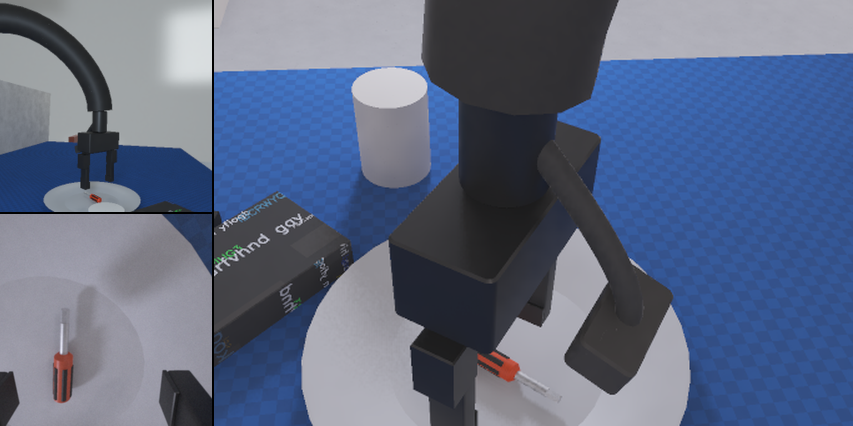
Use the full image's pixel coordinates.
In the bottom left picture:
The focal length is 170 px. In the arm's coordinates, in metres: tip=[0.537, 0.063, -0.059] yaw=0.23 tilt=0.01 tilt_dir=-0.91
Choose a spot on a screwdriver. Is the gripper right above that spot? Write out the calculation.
Screwdriver: pixel (63, 363)
Going straight down, the gripper lands at: (92, 354)
Offset right in the image ~ -0.019 m
Offset up in the image ~ 0.001 m
Image right, in the arm's axes = (cos(yaw), sin(yaw)) = (cos(0.23), sin(0.23)) = (0.974, 0.228)
Image up, in the arm's axes = (-sin(yaw), cos(yaw)) = (-0.228, 0.974)
Move = offset right * image right + offset up * image up = -0.019 * (0.974, 0.228) + 0.001 * (-0.228, 0.974) = (-0.019, -0.003) m
Target = tip + move = (0.537, 0.063) + (-0.019, -0.003) = (0.518, 0.060) m
Distance to move = sqrt((-0.019)**2 + (-0.003)**2) = 0.019 m
Lined up (within 0.02 m)? 0.019 < 0.02, so yes
